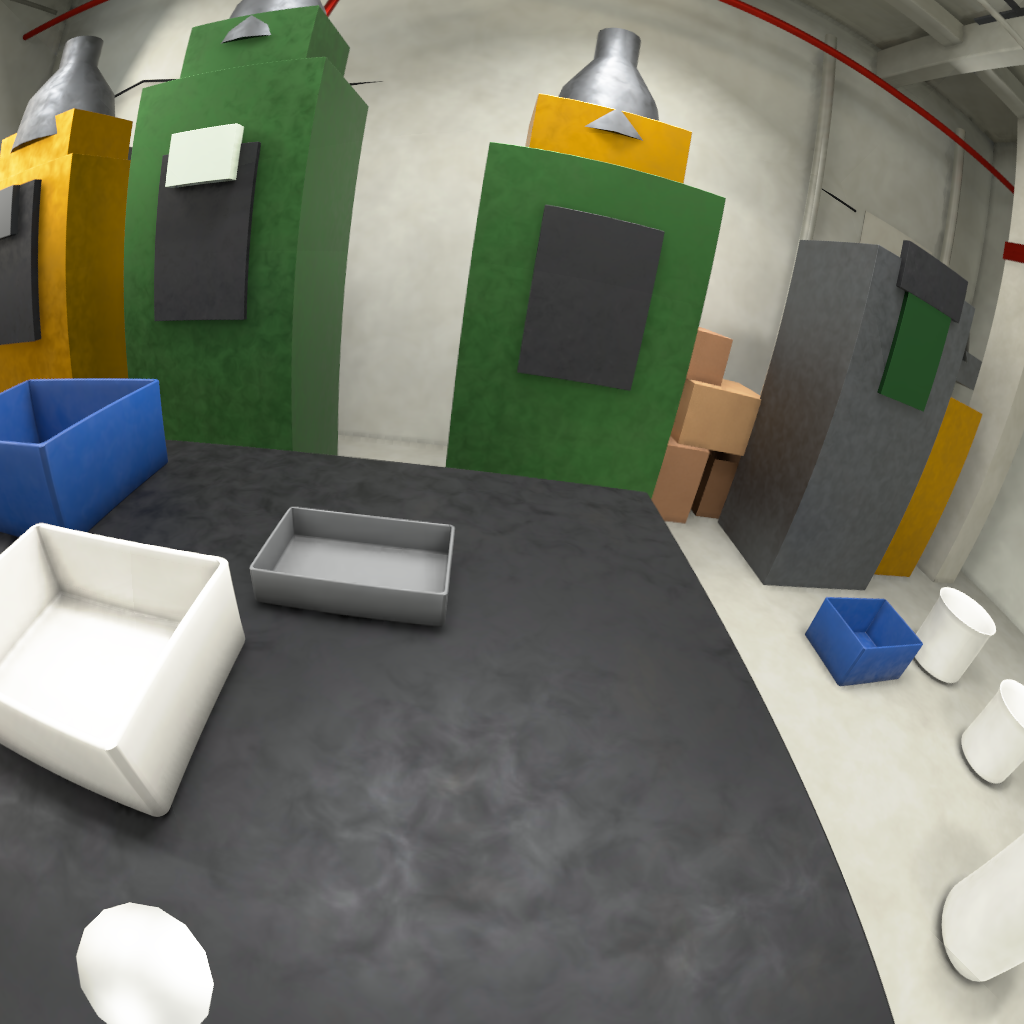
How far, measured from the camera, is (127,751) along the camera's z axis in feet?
0.918

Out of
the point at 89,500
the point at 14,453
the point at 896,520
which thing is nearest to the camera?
the point at 14,453

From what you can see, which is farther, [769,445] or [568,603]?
[769,445]

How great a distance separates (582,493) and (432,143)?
273.4 centimetres

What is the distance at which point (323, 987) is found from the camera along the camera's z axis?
0.235m

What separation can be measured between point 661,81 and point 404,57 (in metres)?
1.687

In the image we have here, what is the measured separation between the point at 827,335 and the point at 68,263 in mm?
3688

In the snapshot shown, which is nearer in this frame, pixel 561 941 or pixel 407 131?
pixel 561 941

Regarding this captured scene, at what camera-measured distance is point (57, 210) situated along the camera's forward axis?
1189mm

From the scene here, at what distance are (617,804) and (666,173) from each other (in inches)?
73.99

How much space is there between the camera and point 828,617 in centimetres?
194.2

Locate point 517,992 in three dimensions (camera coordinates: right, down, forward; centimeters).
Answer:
(0.5, 39.4, 26.0)

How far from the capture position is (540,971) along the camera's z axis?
280 mm

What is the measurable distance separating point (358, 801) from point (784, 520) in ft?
8.287

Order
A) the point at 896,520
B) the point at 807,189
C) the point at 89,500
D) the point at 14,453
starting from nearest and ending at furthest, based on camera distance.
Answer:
the point at 14,453 → the point at 89,500 → the point at 896,520 → the point at 807,189

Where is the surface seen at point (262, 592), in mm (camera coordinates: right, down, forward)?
(-350, 113, 615)

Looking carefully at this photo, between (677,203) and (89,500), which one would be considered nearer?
(89,500)

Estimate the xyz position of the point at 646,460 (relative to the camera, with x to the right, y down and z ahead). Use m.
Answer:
(0.533, -0.204, 1.874)

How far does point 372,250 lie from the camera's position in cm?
277.1

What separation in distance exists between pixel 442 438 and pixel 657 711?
306.1 centimetres

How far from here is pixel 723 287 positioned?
2.958 meters

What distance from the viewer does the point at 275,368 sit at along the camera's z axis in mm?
1690

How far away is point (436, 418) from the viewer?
3.372m
